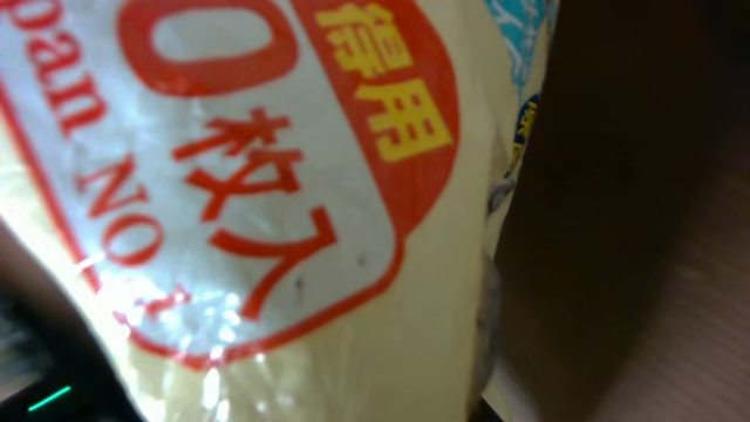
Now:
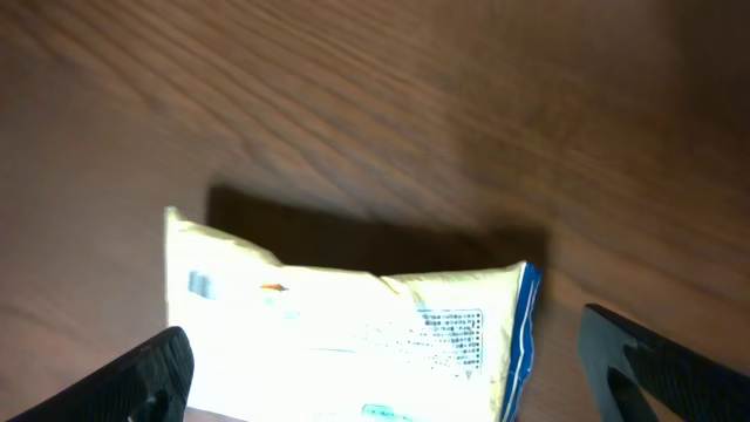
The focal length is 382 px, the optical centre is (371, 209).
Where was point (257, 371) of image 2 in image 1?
out of view
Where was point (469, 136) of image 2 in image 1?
out of view
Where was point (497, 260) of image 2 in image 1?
out of view
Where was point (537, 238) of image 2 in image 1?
out of view
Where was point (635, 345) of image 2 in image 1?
on the gripper
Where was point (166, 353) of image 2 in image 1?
on the gripper
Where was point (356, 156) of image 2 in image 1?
out of view
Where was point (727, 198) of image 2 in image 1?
out of view
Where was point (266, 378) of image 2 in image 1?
out of view
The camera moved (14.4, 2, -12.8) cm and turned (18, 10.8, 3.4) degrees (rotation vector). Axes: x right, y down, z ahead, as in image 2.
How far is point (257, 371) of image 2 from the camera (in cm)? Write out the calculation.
Match in image 1: out of view, so can't triangulate
Depth ≈ 21.1 cm
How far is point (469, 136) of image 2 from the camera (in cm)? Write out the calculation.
Match in image 1: out of view, so can't triangulate
Depth ≈ 22.4 cm
